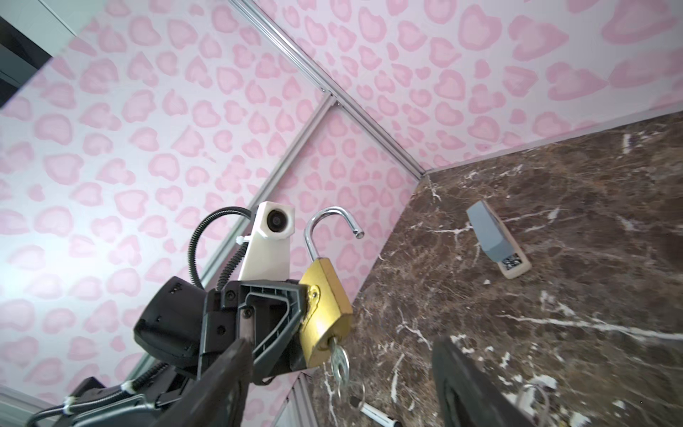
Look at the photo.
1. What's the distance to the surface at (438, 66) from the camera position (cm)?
51
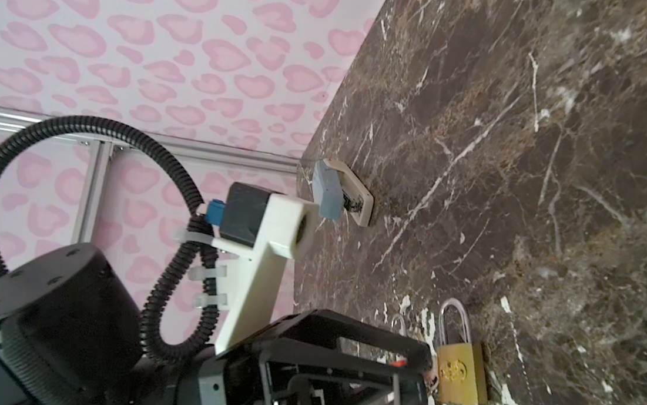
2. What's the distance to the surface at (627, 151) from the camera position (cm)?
18
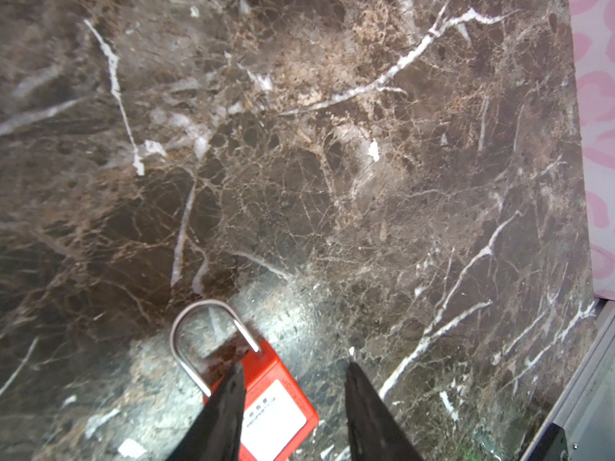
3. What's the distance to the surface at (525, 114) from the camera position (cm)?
25
